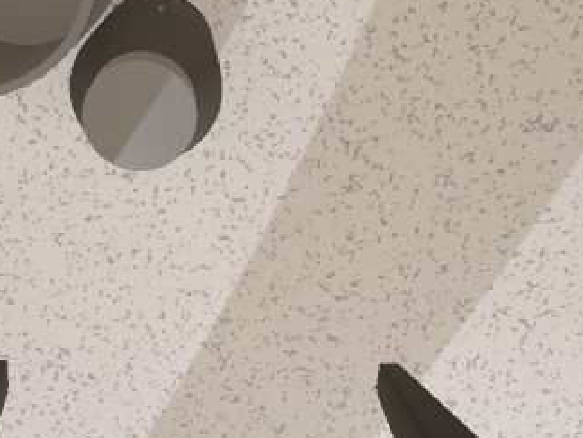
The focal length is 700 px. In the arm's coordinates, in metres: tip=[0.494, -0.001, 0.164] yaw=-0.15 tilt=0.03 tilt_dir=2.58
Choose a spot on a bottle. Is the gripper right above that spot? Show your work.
Bottle: at (148, 82)
Spot straight below the gripper: (191, 155)
Error right in the image ≈ -0.013 m
Error up in the image ≈ 0.053 m
Image right, in the arm's axes = (cos(yaw), sin(yaw)) = (cos(-0.15), sin(-0.15)) = (0.989, -0.149)
Image up, in the arm's axes = (-sin(yaw), cos(yaw)) = (0.149, 0.989)
Move = error right * image right + error up * image up = -0.013 * (0.989, -0.149) + 0.053 * (0.149, 0.989) = (-0.005, 0.054) m
Target = tip + move = (0.494, -0.001) + (-0.005, 0.054) = (0.489, 0.053) m
Length of the move = sqrt((-0.005)^2 + 0.054^2) = 0.054 m
Lined up (within 0.02 m)? 0.054 >= 0.02, so no
